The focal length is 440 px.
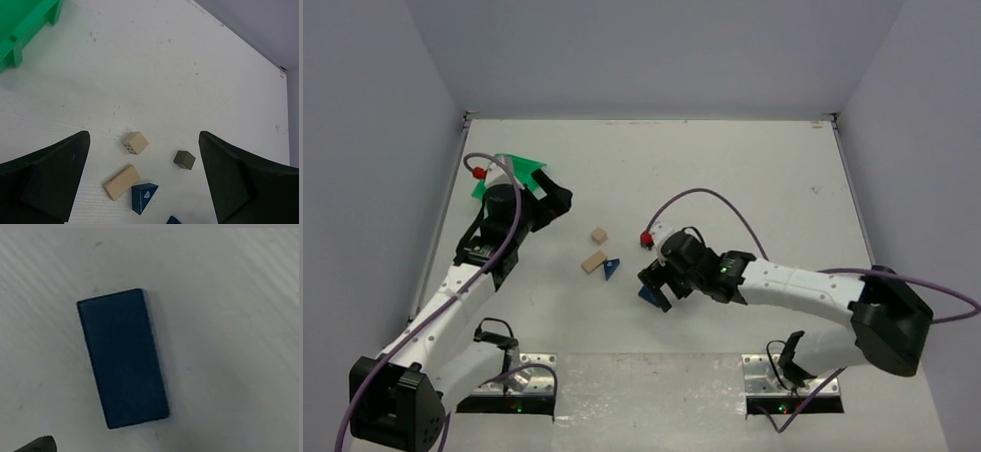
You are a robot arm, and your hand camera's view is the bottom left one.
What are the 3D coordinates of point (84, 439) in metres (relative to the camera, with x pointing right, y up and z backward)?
(-0.032, -0.049, -0.218)

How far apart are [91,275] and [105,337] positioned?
0.105 feet

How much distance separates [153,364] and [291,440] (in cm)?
7.7

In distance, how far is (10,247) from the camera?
215 millimetres

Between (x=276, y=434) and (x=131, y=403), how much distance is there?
0.234 ft

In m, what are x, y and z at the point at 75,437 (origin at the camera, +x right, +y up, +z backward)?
(-0.036, -0.049, -0.219)

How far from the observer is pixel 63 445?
220 millimetres

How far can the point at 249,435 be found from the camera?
20.7 centimetres

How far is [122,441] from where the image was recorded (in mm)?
216

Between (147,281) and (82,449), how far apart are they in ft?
0.288

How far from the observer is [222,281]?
203 mm

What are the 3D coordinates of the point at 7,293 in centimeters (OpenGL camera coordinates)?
(-6.6, 2.1, -21.7)

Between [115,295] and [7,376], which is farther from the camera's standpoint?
[7,376]

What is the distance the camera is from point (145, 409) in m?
0.199

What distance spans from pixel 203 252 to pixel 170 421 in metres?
0.081

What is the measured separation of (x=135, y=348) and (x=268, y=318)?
6.2 cm

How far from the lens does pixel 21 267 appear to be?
0.215 metres

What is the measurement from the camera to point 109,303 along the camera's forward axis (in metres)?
0.196

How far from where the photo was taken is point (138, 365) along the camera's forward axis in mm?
198
